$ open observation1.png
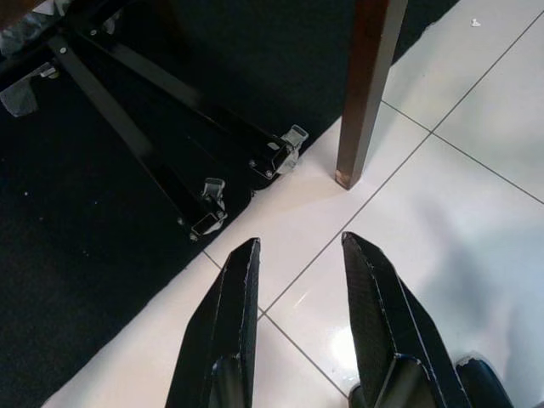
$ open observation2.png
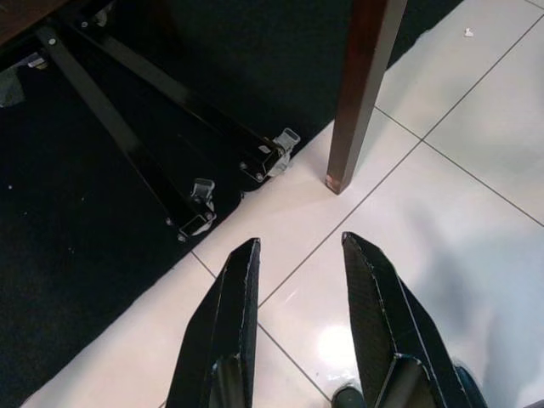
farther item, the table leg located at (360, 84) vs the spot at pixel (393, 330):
The table leg located at (360, 84)
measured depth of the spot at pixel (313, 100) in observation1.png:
33.2 inches
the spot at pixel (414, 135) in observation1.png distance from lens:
31.3 inches
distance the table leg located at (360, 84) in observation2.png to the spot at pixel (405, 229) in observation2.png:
15.5 inches
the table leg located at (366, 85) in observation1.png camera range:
17.9 inches
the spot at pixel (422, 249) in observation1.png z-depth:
27.4 inches
